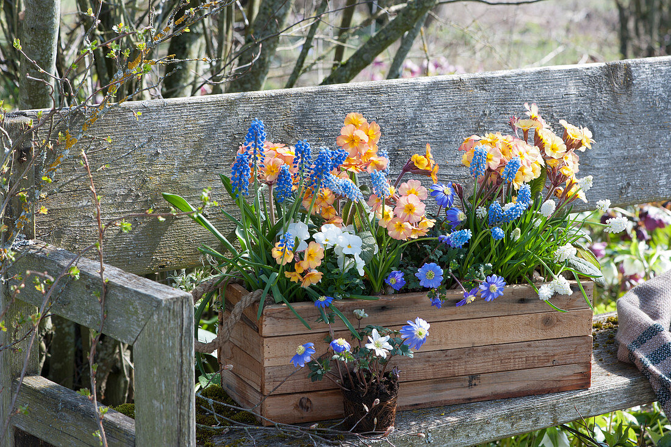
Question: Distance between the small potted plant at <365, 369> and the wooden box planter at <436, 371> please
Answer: Best guess: 0.4 feet.

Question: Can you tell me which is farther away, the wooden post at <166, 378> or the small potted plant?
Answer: I'd go with the small potted plant.

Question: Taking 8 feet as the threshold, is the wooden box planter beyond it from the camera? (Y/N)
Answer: N

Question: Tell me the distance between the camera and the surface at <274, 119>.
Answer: Around 5.3 feet.

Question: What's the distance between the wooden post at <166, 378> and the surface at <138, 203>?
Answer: About 1.5 feet.

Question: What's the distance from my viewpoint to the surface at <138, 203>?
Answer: Its depth is about 5.0 feet.

